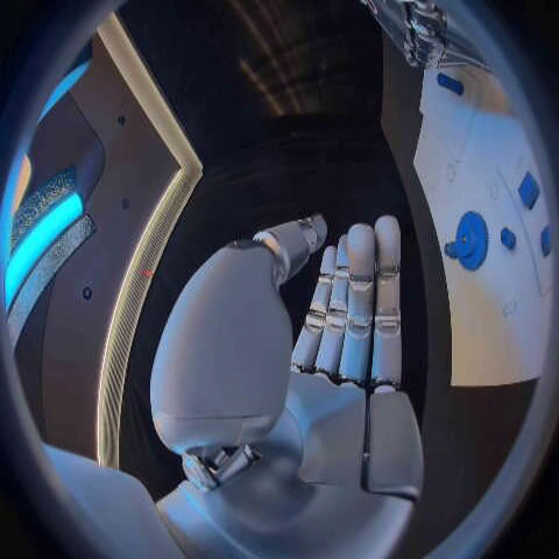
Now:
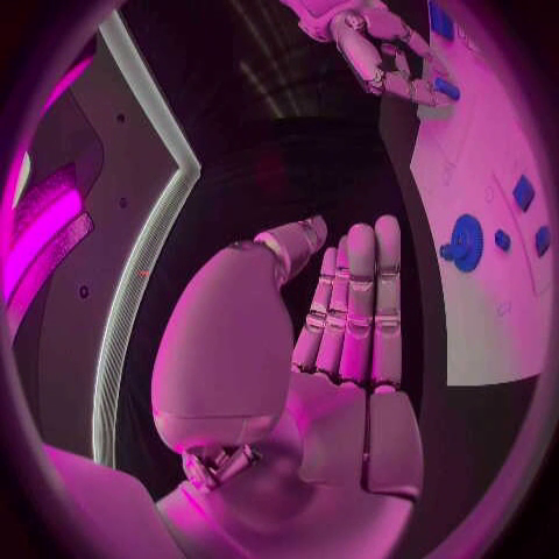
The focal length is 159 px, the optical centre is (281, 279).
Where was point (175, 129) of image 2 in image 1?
[176, 130]
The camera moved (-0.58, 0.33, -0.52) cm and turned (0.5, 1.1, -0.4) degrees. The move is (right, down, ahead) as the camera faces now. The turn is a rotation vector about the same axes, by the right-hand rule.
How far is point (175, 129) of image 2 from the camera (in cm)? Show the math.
In image 1: (176, 130)
Lens distortion: too large to triangulate
Depth by eye ≈ 120.7 cm
